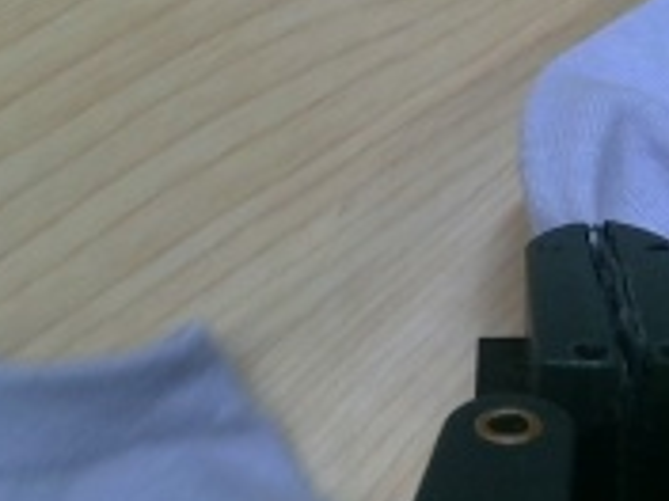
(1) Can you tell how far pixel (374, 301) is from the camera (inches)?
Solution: 5.9 inches
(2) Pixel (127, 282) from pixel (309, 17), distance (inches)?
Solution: 2.6 inches
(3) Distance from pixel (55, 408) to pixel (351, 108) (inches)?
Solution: 3.0 inches
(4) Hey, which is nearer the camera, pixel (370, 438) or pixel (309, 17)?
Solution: pixel (370, 438)
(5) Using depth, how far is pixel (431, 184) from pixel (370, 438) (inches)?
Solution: 2.0 inches
